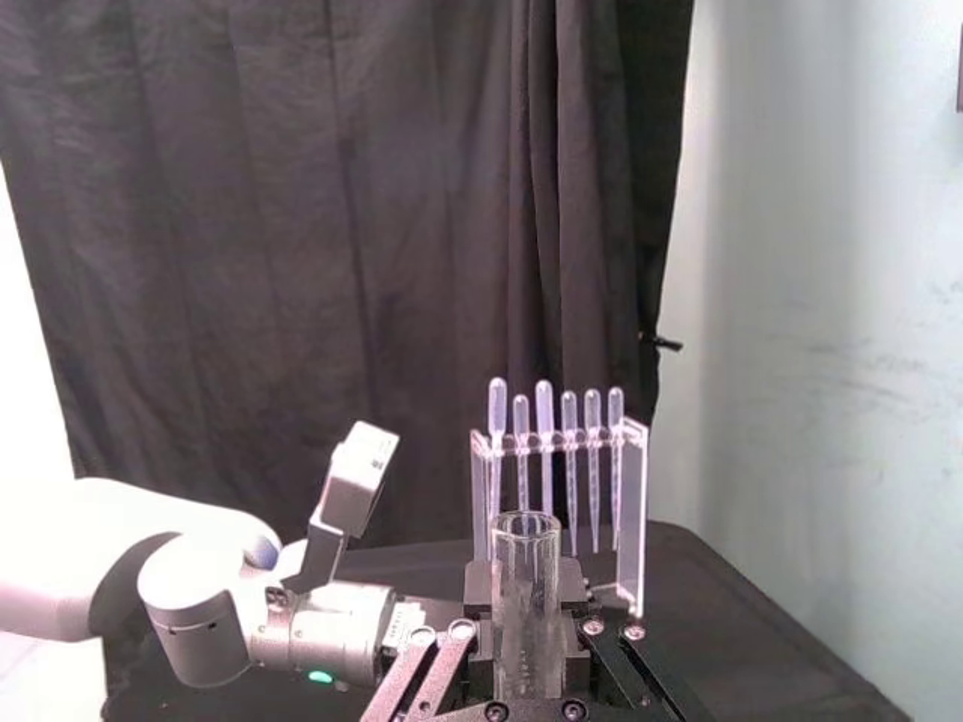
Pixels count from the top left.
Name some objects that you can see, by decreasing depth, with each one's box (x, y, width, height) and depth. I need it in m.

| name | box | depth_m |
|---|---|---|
| black curtain | [0, 0, 691, 545] | 1.168 |
| plastic pipette | [536, 381, 19, 135] | 0.538 |
| plastic pipette | [513, 394, 17, 117] | 0.531 |
| plastic pipette | [488, 378, 19, 148] | 0.526 |

